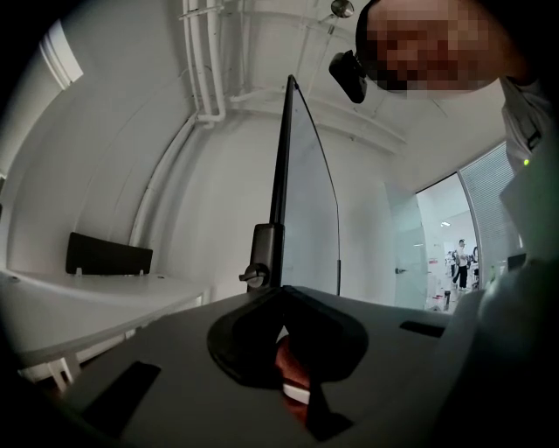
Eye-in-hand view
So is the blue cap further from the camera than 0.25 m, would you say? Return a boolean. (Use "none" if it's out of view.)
none
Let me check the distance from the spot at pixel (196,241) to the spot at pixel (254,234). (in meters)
~1.48 m
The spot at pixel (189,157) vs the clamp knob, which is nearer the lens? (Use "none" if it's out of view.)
the clamp knob
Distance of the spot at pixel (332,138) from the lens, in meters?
~2.12 m
